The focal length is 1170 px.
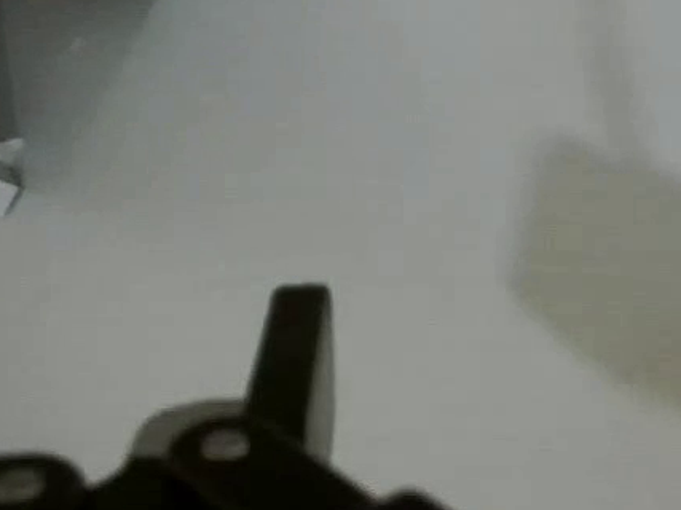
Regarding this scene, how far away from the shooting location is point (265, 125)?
0.375 m

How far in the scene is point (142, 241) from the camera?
1.360ft

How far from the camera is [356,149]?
1.077 feet

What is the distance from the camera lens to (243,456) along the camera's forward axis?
0.116 m

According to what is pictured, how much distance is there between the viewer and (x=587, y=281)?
0.242 metres

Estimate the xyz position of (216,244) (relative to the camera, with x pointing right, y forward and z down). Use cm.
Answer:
(-3.9, 37.3, -0.3)

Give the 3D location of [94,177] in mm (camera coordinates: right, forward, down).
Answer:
(-95, 466, -31)

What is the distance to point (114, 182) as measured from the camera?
45.0cm

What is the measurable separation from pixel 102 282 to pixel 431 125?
0.171m

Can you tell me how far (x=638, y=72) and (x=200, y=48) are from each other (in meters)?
0.220

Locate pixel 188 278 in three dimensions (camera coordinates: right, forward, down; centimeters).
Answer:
(-4.8, 38.0, 0.7)

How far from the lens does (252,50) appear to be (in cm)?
39.8

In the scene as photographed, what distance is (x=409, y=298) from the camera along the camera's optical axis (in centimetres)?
28.8

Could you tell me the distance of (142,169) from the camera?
0.435 m
